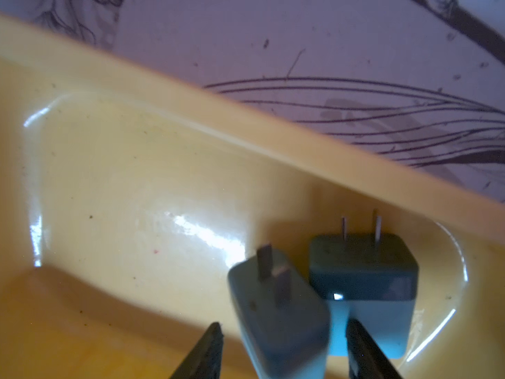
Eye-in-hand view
How close are the fingertips to the yellow tray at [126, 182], distance-wise, in inches? Number only.
3.9
Need depth of the plug at [364, 267] from the camera. Report lengths in inches. Number only.
3.5
sideways + vertical offset from gripper axis to the plug at [364, 267]
Report lengths in inches.
1.2 to the right / 1.1 up
